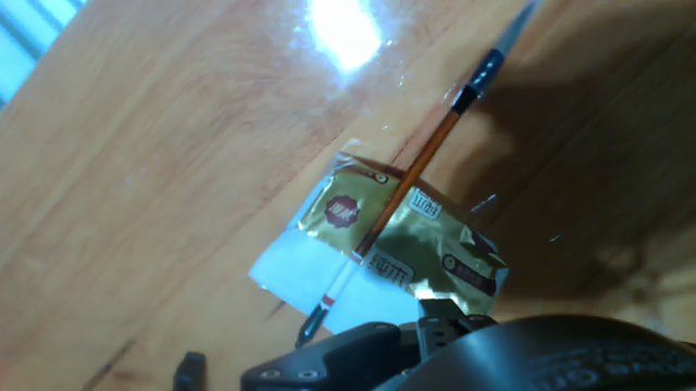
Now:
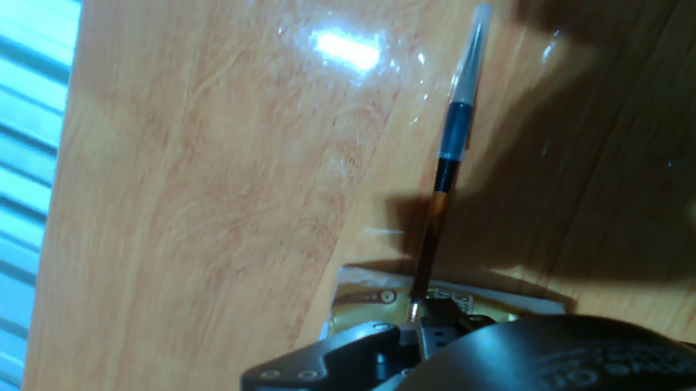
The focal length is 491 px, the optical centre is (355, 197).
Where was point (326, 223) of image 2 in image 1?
[342, 111]
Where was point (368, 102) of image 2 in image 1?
[423, 24]
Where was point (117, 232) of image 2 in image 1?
[150, 43]
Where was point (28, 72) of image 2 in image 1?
out of view
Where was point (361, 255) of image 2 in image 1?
[356, 151]
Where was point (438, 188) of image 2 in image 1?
[455, 108]
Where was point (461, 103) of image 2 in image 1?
[499, 51]
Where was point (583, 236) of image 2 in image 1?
[532, 200]
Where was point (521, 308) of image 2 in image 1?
[470, 232]
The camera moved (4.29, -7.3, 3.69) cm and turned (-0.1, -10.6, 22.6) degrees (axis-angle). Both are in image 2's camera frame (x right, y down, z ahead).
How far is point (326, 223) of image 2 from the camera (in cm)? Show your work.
Same point in image 1: (342, 111)
Lens distortion: small
Corrected for the turn = (342, 111) rotated by (0.1, 10.6, -22.6) degrees = (398, 104)
Parallax in y = 104 - 223 = -119 px
Pixels from centre = 104 - 197 = -93 px
Depth = (focal length * move down - pixels from centre * move ahead) / parallax = (491 * (-7.3) - (-93) * 3.69) / (-119) = (-3584.3 - (-343.17)) / (-119) = -3241.13 / (-119) = 27.2 cm
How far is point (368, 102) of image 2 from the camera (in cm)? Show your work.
Same point in image 1: (423, 24)
Lens distortion: small
Corrected for the turn = (423, 24) rotated by (0.1, 10.6, -22.6) degrees = (441, -13)
Parallax in y = -13 - 102 = -115 px
Pixels from centre = -13 - 197 = -210 px
Depth = (focal length * move down - pixels from centre * move ahead) / parallax = (491 * (-7.3) - (-210) * 3.69) / (-115) = (-3584.3 - (-774.9)) / (-115) = -2809.4 / (-115) = 24.4 cm
